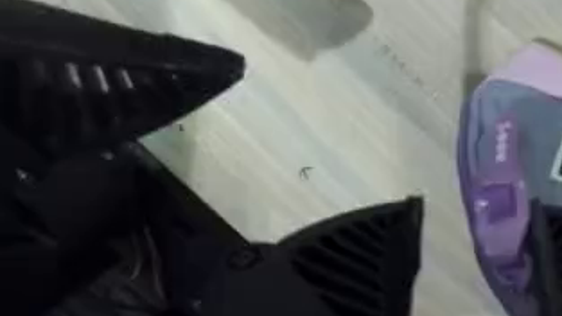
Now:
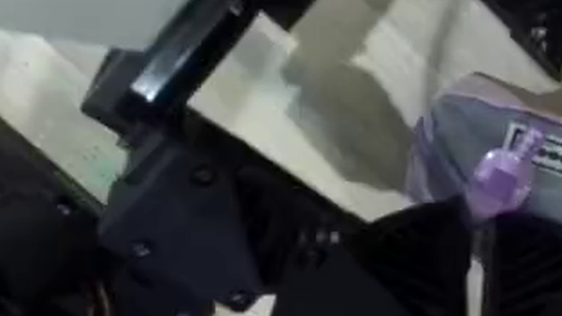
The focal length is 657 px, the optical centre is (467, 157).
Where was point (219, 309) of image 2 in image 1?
hidden
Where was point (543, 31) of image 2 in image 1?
moved
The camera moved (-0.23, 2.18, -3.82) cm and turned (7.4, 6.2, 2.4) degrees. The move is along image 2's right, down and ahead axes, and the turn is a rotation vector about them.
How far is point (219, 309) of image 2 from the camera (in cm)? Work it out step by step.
Same point in image 1: hidden, so can't triangulate
Depth by eye ≈ 38.8 cm
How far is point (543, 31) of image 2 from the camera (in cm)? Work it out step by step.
Same point in image 1: it moved, so can't triangulate
Depth by eye ≈ 23.4 cm
